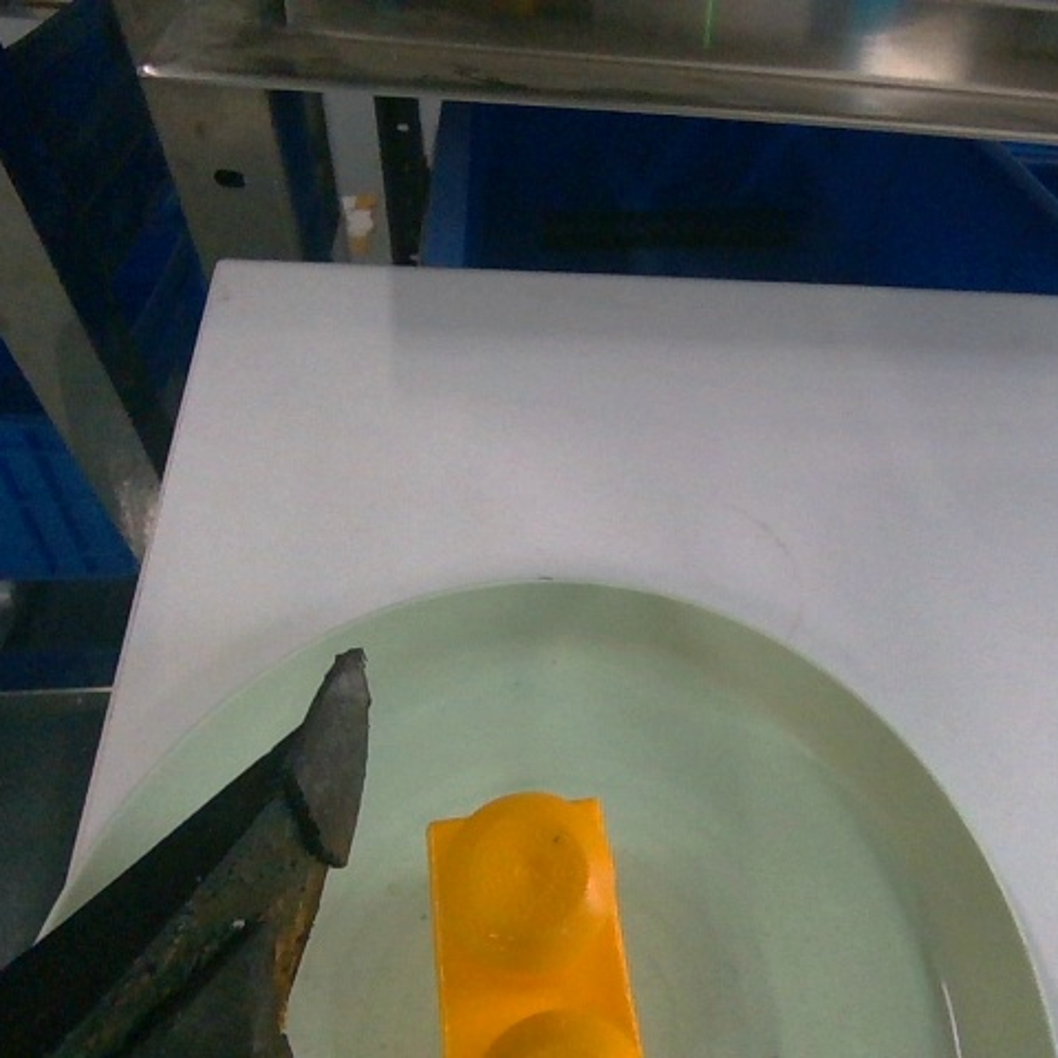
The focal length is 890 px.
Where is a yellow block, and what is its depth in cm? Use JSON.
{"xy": [538, 904], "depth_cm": 12.8}
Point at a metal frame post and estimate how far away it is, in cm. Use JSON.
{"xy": [29, 331], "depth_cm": 38.4}
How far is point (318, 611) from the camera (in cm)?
21.4
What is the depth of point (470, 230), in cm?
40.4
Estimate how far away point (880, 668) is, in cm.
23.0
